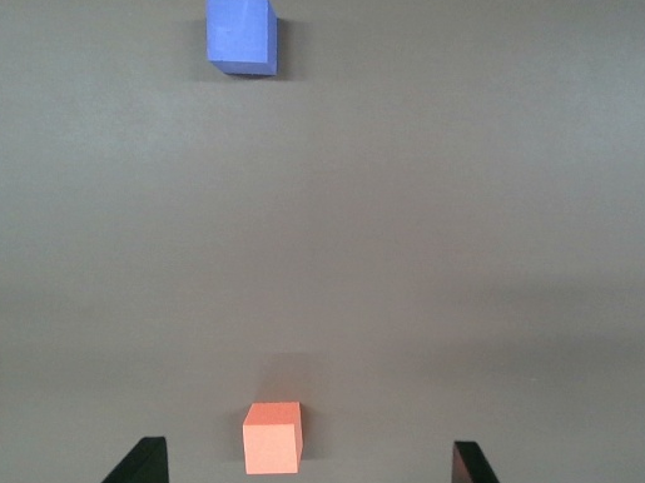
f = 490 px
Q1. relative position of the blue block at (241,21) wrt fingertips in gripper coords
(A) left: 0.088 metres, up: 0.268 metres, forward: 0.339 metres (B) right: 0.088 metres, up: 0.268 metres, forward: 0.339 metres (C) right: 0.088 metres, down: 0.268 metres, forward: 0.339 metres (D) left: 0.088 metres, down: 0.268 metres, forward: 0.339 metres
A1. (A)

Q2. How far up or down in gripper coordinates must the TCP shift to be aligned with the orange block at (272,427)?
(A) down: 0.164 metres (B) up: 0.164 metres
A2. (A)

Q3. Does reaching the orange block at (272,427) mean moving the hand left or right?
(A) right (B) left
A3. (B)

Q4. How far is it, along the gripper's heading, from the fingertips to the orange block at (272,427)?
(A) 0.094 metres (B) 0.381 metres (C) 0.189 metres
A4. (B)

